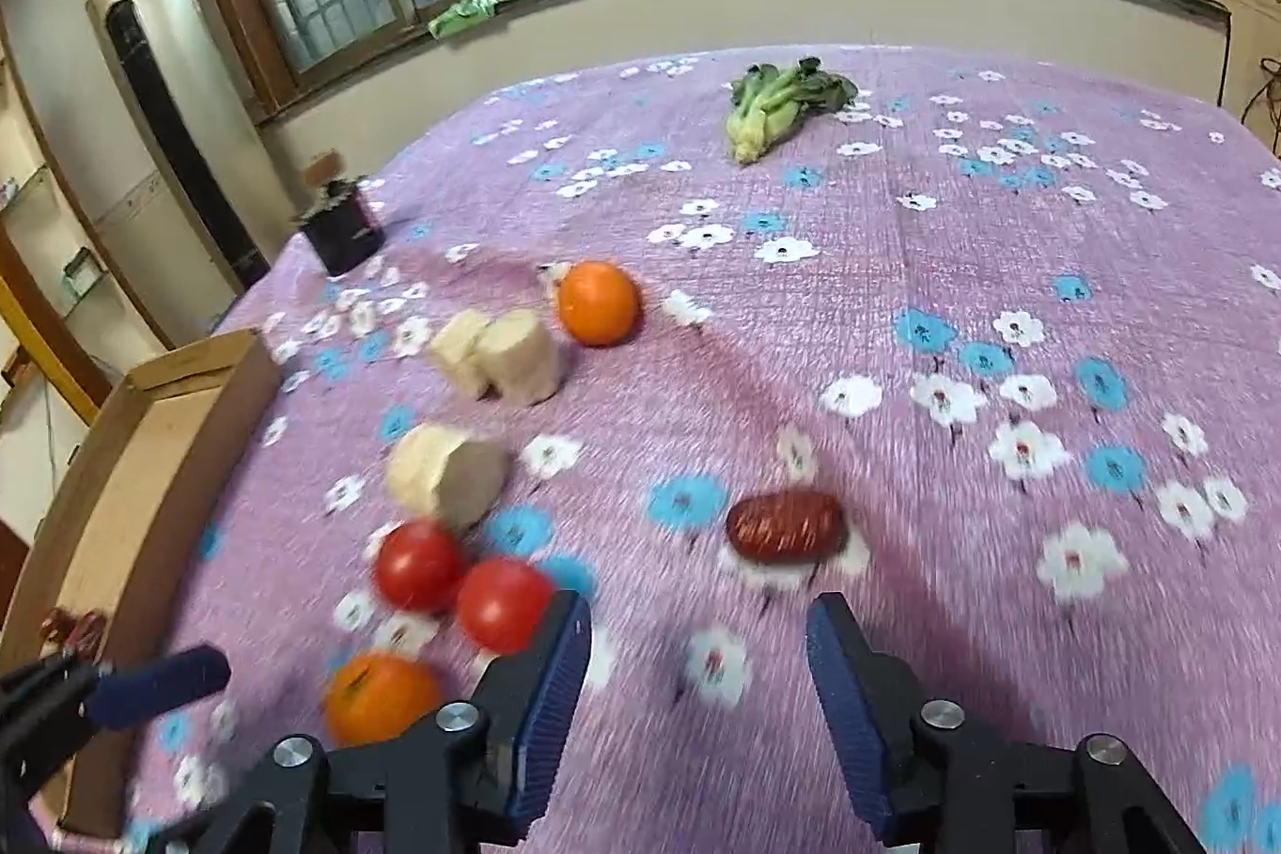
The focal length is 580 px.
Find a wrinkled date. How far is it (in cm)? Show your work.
Location: (798, 523)
Endpoints: (726, 526), (846, 526)
Apparent size = 846 - 726 = 120 px
Real size: about 3.2 cm
Depth = focal length * real size / apparent size = 580 * 3.2 / 120 = 15.5 cm
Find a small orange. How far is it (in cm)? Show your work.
Location: (599, 294)
Endpoints: (598, 261), (598, 346)
Apparent size = 346 - 261 = 85 px
Real size: about 3.4 cm
Depth = focal length * real size / apparent size = 580 * 3.4 / 85 = 23.2 cm
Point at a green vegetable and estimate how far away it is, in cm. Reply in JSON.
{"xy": [772, 103], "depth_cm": 32.6}
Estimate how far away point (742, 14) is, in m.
0.95
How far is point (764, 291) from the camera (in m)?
0.23
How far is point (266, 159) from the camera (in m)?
1.33
